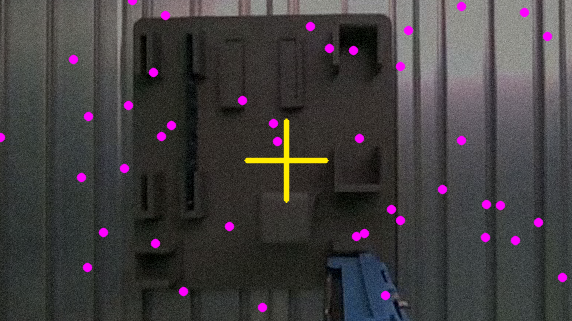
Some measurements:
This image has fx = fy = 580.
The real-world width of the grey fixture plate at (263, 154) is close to 20.7 centimeters.
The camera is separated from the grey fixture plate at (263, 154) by 45.6 centimeters.
